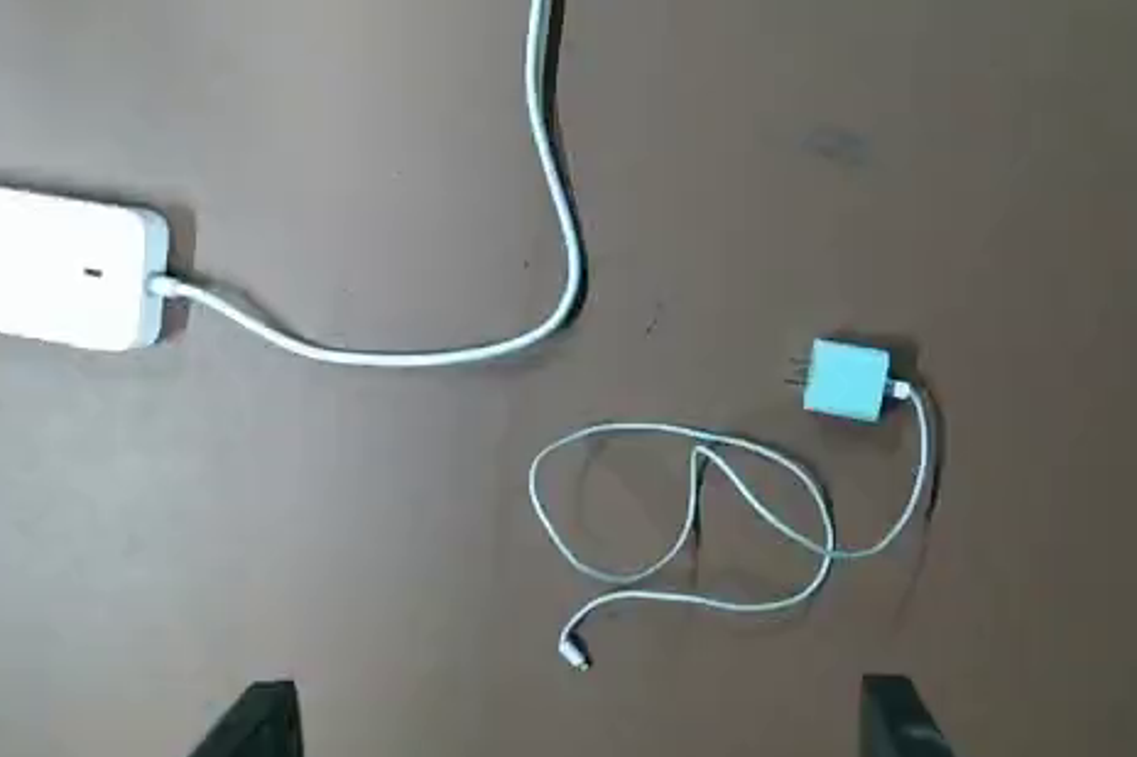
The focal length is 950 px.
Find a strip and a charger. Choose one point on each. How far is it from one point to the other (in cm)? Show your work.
Strip: at (11, 260), depth ~ 57.3 cm
Charger: at (849, 383), depth ~ 55.5 cm
Difference across the image ~ 51.0 cm
Depth difference = 57.3 - 55.5 = 1.8 cm
Distance = sqrt(difference across the image**2 + depth difference**2) = sqrt(51.0**2 + 1.8**2) = 51.0 cm
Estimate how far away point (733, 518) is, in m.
0.594
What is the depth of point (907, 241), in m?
0.568
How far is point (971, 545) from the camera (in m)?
0.586
